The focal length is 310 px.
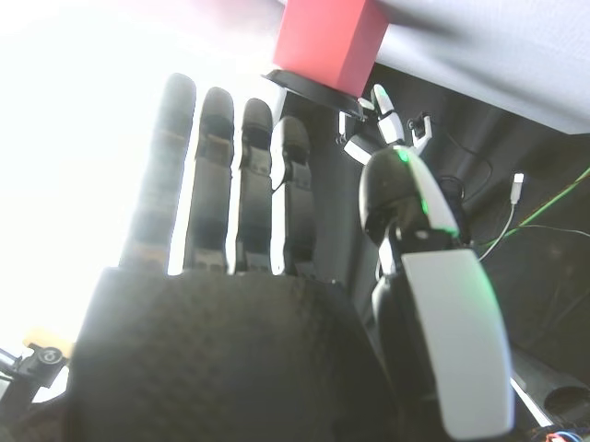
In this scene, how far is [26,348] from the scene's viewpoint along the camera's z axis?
297 mm

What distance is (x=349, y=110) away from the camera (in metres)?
0.384

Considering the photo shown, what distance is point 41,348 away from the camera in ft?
0.954
